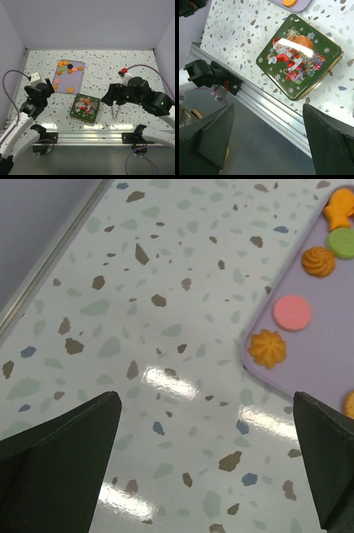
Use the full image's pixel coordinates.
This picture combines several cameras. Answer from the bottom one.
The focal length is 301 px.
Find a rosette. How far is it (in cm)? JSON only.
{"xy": [268, 348], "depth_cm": 32.6}
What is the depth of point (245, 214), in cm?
39.5
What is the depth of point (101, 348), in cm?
32.8
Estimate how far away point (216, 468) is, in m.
0.296
